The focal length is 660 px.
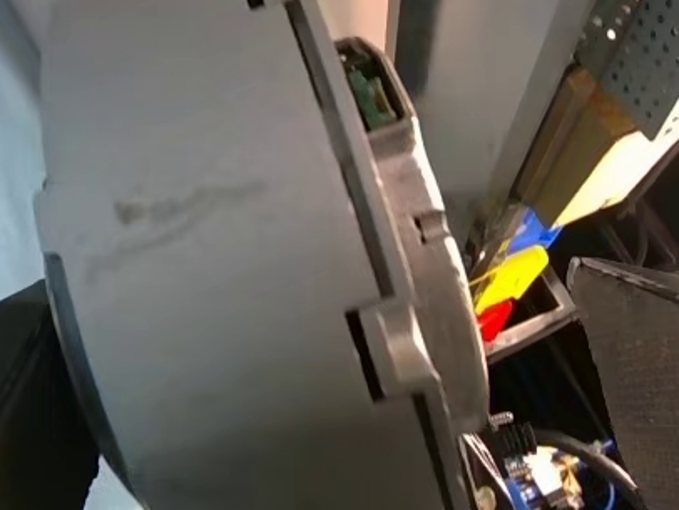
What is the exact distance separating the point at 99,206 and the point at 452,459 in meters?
0.045

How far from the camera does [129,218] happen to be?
0.067 m

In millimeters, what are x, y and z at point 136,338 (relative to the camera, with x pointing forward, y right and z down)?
(65, -20, 8)

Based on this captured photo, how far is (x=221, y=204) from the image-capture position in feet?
0.218

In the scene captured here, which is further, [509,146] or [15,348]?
[509,146]

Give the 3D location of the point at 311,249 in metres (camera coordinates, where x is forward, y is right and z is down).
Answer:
(0.066, -0.003, 0.000)

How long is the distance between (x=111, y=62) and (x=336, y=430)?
0.161 feet

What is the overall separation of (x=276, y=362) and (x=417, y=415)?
0.015m

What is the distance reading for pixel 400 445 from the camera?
2.70 inches

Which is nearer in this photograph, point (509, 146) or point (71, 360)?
point (71, 360)

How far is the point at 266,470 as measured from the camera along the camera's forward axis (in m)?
0.068

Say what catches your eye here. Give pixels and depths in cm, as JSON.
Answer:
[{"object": "housing", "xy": [228, 325], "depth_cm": 6.5}]

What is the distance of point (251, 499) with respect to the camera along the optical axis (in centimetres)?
6.9

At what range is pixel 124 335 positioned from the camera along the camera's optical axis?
6.5cm

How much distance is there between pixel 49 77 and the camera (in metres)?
0.077

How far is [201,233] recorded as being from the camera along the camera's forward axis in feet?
0.216

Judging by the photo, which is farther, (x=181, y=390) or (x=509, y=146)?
(x=509, y=146)

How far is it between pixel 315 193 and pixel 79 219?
2.5 cm
